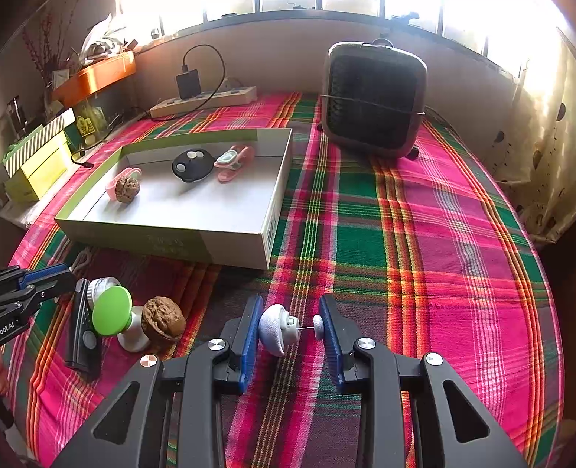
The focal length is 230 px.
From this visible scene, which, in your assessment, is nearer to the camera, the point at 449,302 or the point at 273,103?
the point at 449,302

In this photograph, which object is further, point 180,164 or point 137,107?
point 137,107

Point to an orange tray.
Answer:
[96, 74]

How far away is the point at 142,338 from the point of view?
111 millimetres

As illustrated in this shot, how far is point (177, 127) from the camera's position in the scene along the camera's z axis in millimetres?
351

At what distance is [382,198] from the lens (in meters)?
0.199

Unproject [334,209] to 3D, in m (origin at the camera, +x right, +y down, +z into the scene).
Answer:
(0.039, -0.021, 0.189)

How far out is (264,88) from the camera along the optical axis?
0.483m

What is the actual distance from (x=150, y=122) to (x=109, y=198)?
0.317 metres

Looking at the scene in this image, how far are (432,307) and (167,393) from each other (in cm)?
15.7

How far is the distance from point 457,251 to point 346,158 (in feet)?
0.506

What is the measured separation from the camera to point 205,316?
12.9 cm

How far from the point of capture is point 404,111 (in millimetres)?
191

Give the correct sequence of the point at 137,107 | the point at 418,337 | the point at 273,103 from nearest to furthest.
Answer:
the point at 418,337 < the point at 273,103 < the point at 137,107

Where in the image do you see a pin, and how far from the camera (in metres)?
[280,328], 0.099 metres

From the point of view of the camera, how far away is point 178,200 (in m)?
0.203

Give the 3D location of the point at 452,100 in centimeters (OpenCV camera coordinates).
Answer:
(40.4, -33.7, 38.1)

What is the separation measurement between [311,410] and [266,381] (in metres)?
0.029

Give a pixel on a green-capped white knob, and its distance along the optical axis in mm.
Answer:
(113, 310), 98 mm

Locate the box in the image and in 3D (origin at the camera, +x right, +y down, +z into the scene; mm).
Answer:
(171,243), at (-77, 6, 137)

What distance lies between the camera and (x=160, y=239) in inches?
5.34

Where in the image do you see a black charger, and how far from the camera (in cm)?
(189,85), 40.3 cm
